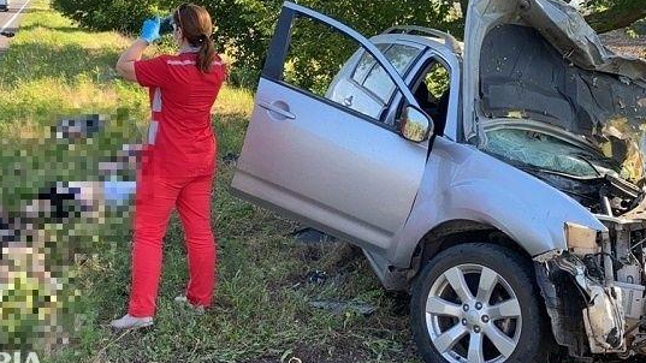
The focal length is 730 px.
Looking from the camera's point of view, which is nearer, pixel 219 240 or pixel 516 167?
pixel 516 167

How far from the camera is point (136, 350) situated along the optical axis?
385 cm

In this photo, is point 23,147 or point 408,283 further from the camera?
point 23,147

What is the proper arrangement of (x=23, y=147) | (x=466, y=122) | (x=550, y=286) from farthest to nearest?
(x=23, y=147) → (x=466, y=122) → (x=550, y=286)

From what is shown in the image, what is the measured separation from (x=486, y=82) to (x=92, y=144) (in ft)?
8.96

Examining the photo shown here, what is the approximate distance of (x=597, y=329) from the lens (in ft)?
11.2

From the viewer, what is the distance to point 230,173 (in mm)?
7368

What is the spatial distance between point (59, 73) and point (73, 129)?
7.88 meters

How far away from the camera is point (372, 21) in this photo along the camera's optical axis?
7.51 m

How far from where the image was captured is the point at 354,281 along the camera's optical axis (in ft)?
16.3

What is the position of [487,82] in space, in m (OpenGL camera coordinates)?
(1.04, 0.63, -4.62)

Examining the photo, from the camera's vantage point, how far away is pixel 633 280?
3635mm

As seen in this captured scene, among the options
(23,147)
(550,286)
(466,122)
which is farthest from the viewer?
(23,147)

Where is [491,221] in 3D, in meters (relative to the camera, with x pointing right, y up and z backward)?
(0.86, -0.20, -3.73)

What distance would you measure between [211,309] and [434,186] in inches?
59.6

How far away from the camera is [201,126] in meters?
4.08

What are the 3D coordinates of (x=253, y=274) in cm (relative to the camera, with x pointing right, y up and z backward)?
(-47, -63, -497)

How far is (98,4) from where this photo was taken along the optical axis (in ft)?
104

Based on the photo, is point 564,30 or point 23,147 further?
point 23,147

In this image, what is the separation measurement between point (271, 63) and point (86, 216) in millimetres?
1560

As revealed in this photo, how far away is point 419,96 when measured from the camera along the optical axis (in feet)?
16.8

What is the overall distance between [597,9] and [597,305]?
4424 mm

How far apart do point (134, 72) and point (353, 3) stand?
407 centimetres
